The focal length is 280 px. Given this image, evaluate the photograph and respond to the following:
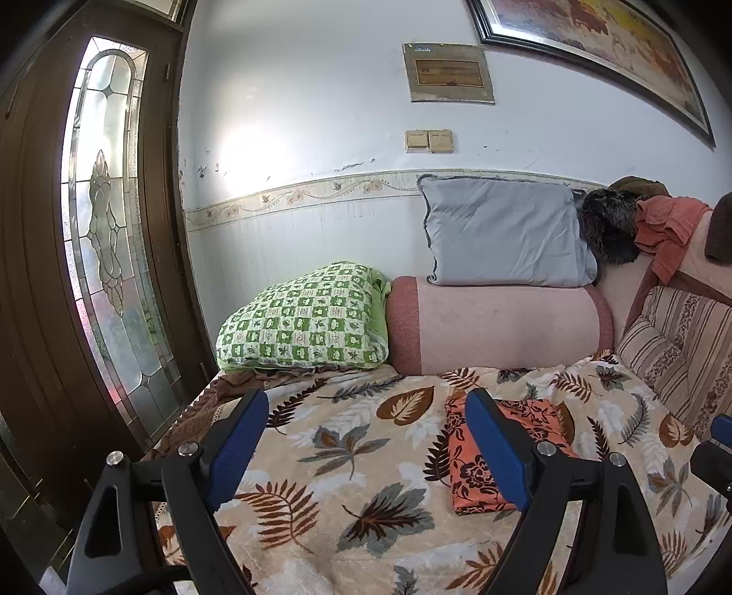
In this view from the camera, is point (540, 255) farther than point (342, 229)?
No

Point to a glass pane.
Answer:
[105, 229]

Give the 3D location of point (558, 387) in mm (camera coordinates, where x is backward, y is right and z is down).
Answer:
(-606, 519, 197)

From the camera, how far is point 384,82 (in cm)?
79.0

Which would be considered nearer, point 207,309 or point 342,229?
point 342,229

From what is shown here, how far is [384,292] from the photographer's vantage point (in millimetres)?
943

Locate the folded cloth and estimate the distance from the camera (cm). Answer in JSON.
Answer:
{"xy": [462, 458], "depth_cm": 41.6}

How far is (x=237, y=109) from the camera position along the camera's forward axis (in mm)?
877

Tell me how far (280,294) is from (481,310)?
0.62m

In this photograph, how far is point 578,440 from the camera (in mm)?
423

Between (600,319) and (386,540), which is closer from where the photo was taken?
(386,540)

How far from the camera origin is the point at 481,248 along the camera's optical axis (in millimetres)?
827

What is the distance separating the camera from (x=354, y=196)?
3.172 feet

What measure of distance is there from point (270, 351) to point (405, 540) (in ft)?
1.90

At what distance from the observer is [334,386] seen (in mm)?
706

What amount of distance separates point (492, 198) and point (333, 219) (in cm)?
57.4

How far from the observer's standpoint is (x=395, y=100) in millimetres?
814

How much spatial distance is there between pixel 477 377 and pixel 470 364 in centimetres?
6.5

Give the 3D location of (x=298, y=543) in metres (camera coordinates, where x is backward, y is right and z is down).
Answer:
(-0.303, -0.099, 0.338)
